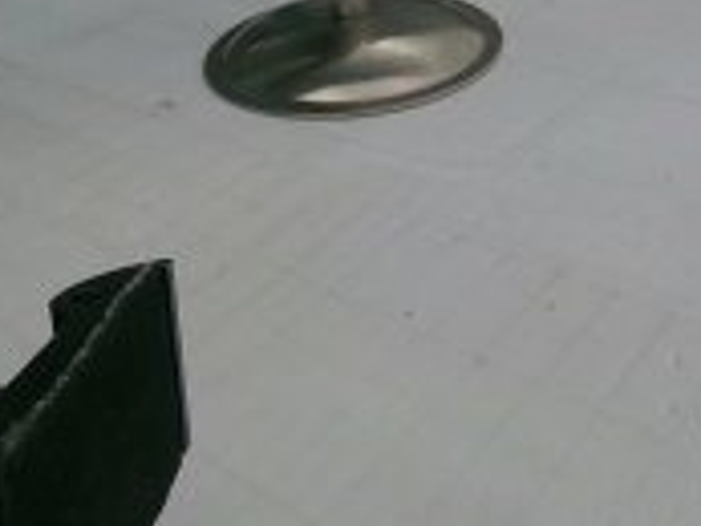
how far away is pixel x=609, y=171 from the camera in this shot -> The camera is separated from pixel x=609, y=171 by 32.8 cm.
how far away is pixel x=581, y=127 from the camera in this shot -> The camera is separated from pixel x=581, y=127 by 35.6 cm.
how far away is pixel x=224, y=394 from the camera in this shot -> The camera is separated from pixel x=224, y=394 by 25.7 cm.
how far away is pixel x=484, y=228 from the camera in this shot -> The camera is separated from pixel x=484, y=228 by 30.8 cm.
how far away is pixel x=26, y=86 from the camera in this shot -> The camera is separated from pixel x=26, y=86 by 44.9 cm.
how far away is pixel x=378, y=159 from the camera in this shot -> The camera is separated from pixel x=378, y=159 by 35.4 cm.
